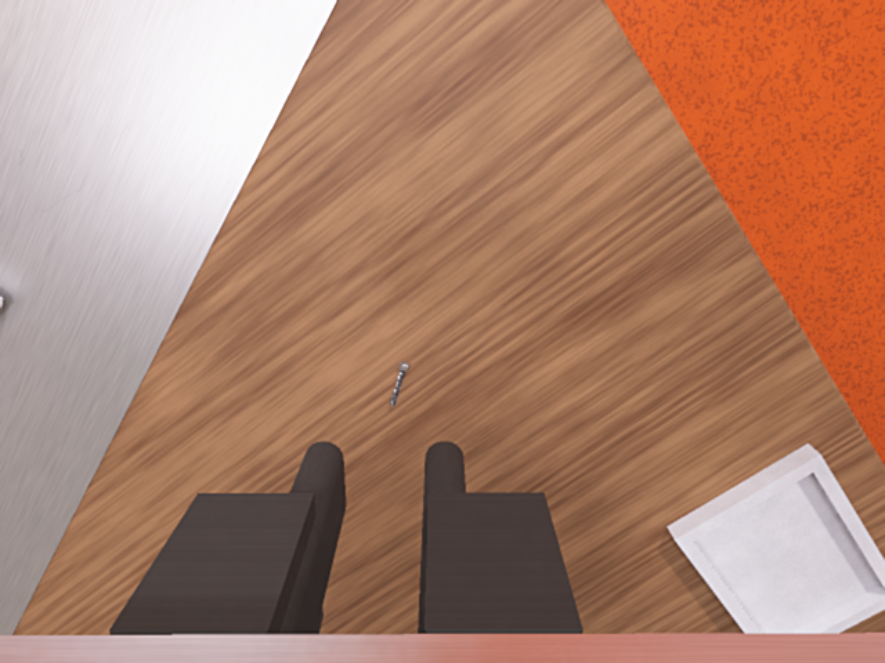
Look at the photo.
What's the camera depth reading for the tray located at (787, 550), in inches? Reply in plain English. Its depth is about 13.4 inches.
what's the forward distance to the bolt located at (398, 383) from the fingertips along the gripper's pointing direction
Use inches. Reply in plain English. Looks like 6.8 inches.
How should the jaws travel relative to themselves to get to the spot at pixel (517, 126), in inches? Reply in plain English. 1.7 inches right, 2.4 inches up and 6.8 inches forward in the hand's frame.
